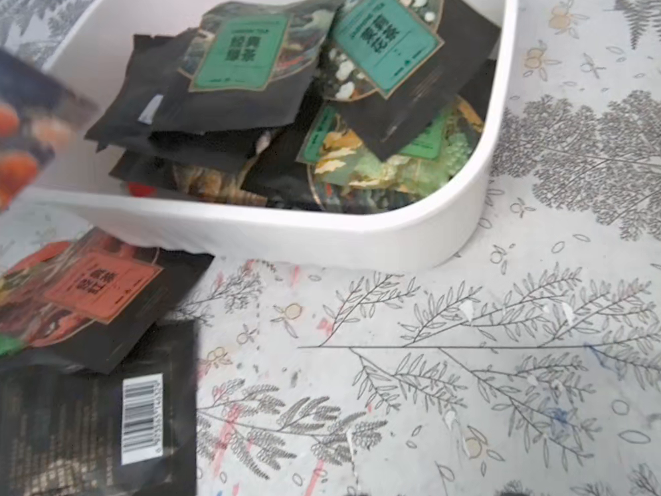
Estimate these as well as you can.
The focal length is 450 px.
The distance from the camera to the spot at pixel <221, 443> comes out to 22 centimeters.
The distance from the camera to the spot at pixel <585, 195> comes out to 21 centimeters.
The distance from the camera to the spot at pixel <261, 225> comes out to 18 centimeters.
